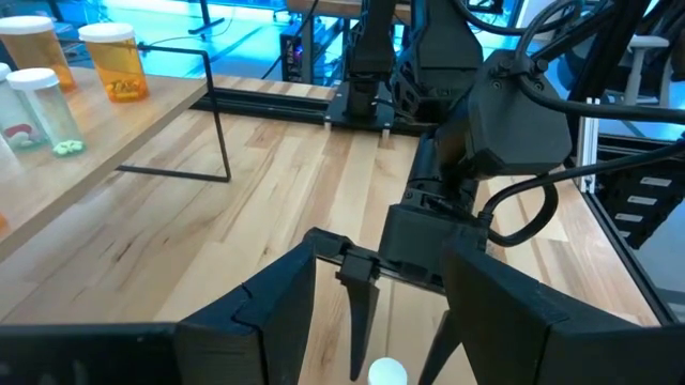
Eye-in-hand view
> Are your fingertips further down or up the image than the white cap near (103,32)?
The fingertips are further down in the image.
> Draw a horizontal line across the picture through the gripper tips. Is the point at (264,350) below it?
Yes.
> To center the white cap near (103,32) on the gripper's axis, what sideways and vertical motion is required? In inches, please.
Go 9.3 in to the left and 3.5 in up.
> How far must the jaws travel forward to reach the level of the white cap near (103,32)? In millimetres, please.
Roughly 254 mm ahead of the tips.
